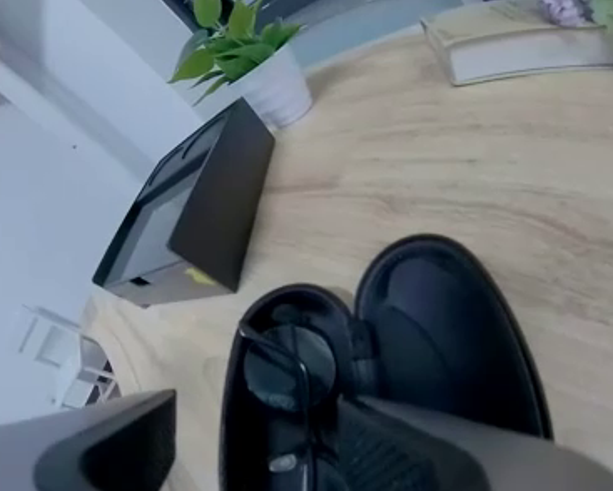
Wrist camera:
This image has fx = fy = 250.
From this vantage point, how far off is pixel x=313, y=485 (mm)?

Approx. 89 mm

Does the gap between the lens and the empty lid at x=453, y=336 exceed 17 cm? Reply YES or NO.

NO

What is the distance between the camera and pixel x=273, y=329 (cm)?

Approx. 14.4 cm

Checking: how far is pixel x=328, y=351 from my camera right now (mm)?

Approx. 131 mm

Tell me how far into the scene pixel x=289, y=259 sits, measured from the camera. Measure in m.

Approx. 0.215 m

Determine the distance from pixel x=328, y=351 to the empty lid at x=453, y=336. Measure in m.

Approx. 0.063 m

